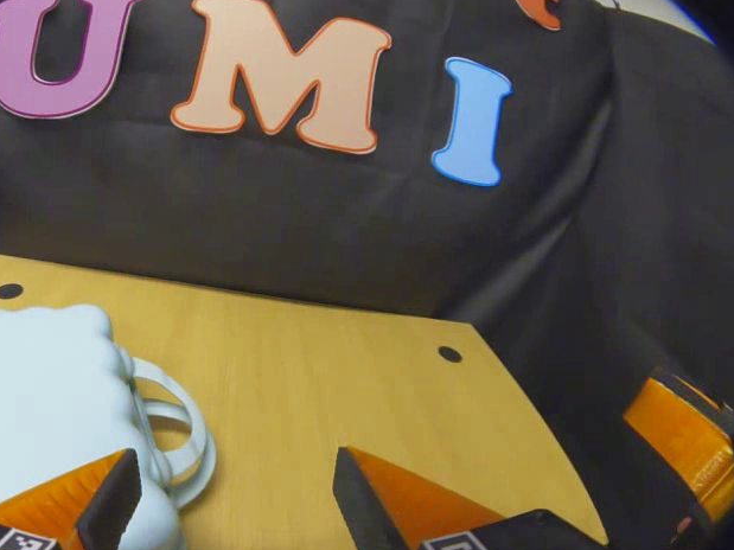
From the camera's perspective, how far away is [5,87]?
342mm

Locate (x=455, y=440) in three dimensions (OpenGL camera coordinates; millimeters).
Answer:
(149, -267, -507)

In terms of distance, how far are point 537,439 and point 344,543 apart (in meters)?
0.429

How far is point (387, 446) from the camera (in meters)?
0.451

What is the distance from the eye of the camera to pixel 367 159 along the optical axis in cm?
62.2

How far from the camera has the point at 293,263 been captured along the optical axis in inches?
26.53

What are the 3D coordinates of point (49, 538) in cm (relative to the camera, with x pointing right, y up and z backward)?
(-6.6, -7.1, -4.3)

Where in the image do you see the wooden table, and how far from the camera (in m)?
(313,387), 0.514 m

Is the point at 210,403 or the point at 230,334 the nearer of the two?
the point at 210,403

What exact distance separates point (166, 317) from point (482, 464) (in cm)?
55.4

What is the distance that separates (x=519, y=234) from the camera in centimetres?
78.2

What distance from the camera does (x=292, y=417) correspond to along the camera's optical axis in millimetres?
441

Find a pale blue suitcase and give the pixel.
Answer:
(12, 415)

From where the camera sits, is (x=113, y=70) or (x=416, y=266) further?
(x=416, y=266)

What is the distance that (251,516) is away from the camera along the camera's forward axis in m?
0.290

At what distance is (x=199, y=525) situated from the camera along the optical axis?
25.9 cm

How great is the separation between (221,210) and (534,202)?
2.099ft

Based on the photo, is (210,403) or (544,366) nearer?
(210,403)

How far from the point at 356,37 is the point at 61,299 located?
70.3cm
